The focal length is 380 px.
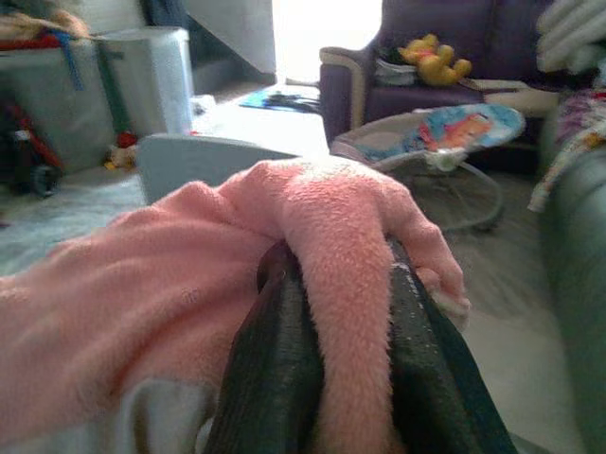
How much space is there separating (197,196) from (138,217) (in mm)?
20

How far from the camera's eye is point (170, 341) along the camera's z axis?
0.287ft

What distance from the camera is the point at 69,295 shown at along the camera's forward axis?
0.101m

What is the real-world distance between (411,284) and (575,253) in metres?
1.023

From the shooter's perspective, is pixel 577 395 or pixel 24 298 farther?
pixel 577 395

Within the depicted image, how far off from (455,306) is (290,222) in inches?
2.60

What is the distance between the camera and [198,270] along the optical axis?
4.12 inches

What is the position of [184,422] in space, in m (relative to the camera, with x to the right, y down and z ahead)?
(-0.023, 0.039, 0.075)

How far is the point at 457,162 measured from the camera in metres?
1.216

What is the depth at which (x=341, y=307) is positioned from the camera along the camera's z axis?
59mm

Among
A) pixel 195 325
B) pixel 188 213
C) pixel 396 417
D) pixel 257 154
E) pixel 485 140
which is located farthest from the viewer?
pixel 485 140

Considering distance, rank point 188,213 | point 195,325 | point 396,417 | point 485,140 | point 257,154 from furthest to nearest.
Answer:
1. point 485,140
2. point 257,154
3. point 188,213
4. point 195,325
5. point 396,417

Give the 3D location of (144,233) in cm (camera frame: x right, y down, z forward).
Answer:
(-4.7, 0.3, 11.3)

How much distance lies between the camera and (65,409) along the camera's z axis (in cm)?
7.8

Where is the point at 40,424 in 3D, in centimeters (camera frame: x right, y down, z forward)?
(-5.3, 4.1, 7.8)

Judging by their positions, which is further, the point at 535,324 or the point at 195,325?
the point at 535,324

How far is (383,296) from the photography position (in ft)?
0.202

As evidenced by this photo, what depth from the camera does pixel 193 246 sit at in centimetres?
11.0

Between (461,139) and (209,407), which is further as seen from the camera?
(461,139)

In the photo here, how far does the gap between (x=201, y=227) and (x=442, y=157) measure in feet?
3.985

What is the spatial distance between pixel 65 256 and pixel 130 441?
0.216ft

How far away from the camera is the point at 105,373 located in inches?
3.16

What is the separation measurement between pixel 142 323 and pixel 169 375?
15 millimetres
